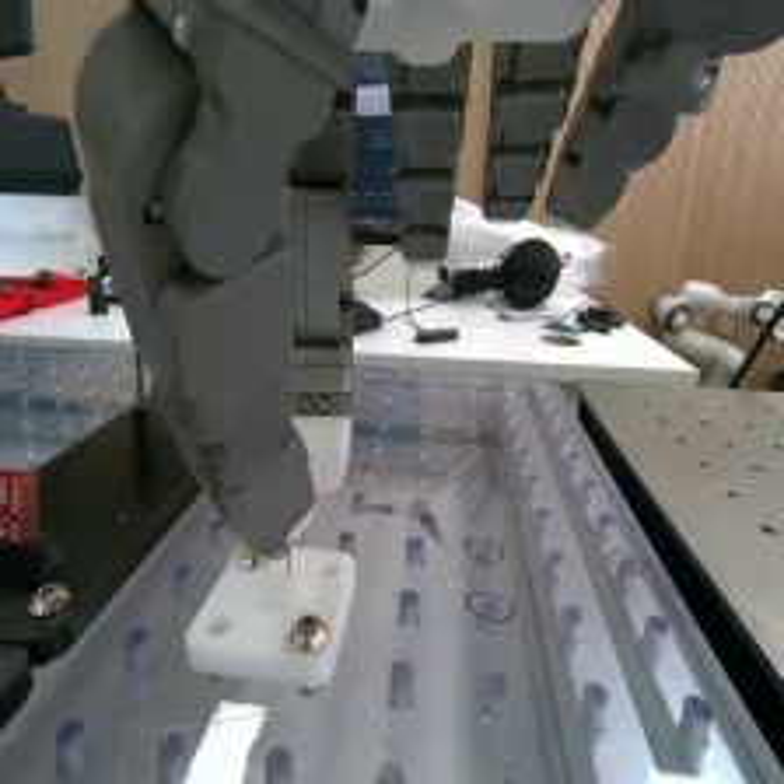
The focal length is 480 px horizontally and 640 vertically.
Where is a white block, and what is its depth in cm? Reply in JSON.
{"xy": [334, 582], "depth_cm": 14.6}
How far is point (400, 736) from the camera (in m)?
0.112
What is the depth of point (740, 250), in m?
2.421
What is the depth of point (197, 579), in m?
0.155
